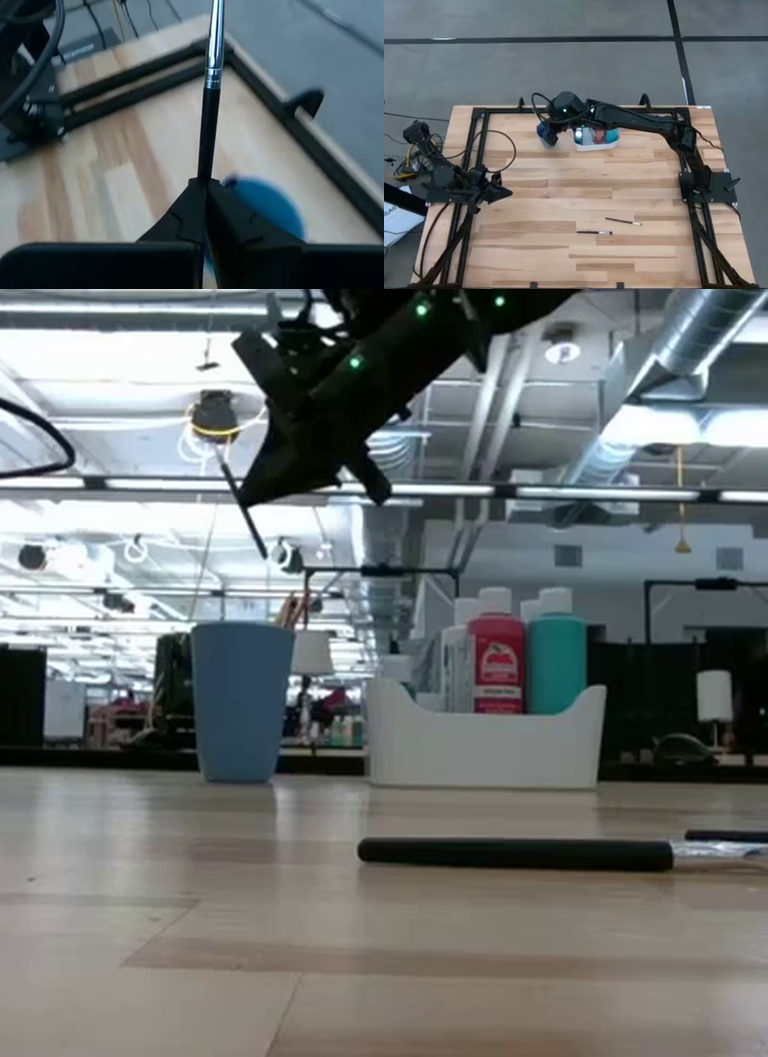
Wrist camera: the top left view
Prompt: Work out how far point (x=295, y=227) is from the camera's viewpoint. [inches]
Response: Approx. 7.8 inches

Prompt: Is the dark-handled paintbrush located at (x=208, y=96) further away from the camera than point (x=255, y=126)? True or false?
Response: False

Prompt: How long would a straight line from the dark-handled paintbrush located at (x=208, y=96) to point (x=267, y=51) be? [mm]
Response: Approx. 1920 millimetres

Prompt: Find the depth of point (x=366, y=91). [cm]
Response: Approx. 157.3 centimetres

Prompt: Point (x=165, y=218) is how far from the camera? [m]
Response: Approx. 0.071 metres

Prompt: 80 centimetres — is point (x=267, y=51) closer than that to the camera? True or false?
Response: False

